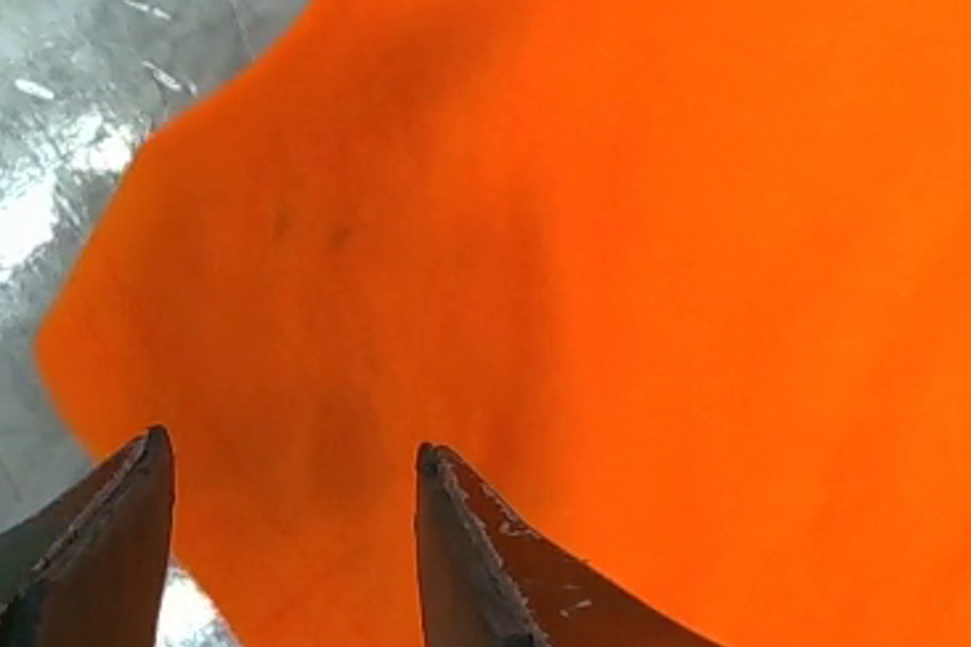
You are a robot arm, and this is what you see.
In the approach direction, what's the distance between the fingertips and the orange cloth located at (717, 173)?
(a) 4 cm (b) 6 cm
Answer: b
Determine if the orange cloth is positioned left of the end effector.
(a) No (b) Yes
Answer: a
